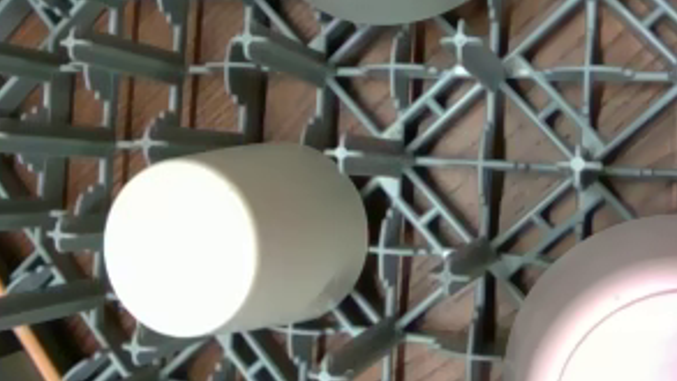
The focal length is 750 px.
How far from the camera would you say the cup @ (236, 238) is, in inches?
9.1
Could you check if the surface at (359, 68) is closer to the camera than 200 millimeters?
No.
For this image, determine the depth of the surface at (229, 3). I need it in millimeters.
347
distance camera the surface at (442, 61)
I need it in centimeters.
31.5
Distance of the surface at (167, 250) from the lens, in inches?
9.3
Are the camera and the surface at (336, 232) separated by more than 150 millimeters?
Yes.
